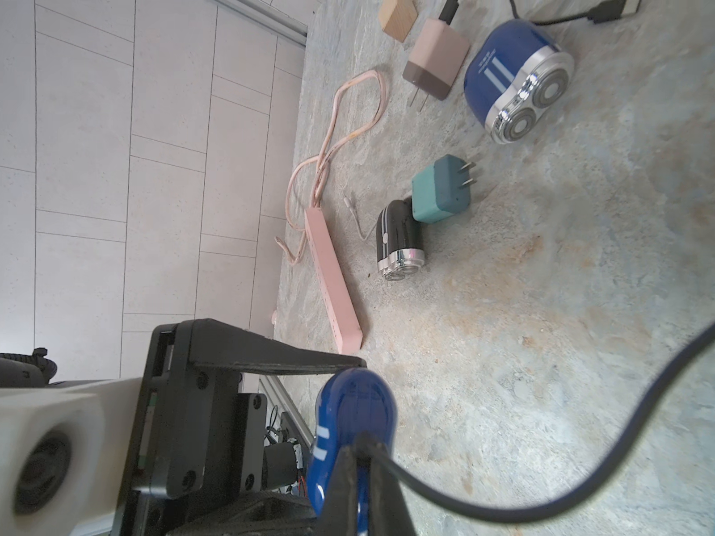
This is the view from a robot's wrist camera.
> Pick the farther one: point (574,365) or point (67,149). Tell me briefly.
Point (67,149), by depth.
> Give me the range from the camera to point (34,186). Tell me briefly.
Around 0.541 metres.
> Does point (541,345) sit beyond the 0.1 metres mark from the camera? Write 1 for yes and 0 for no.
1
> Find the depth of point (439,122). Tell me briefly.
About 0.298 metres.
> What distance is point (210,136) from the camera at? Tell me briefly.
0.662 metres from the camera.
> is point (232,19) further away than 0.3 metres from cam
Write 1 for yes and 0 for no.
1
